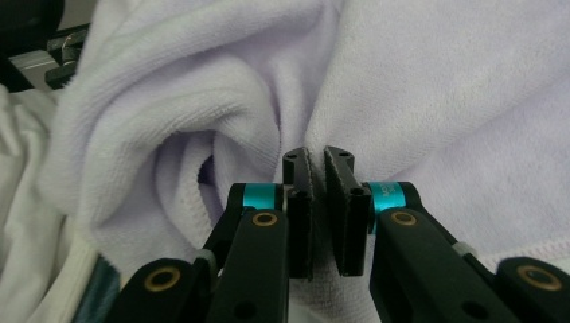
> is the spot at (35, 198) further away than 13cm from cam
Yes.
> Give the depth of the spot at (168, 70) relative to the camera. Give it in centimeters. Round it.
13
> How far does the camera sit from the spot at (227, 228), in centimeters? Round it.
8
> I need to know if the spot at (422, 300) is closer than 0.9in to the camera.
No.
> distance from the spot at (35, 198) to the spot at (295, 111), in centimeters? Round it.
22
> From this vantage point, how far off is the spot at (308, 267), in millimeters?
82
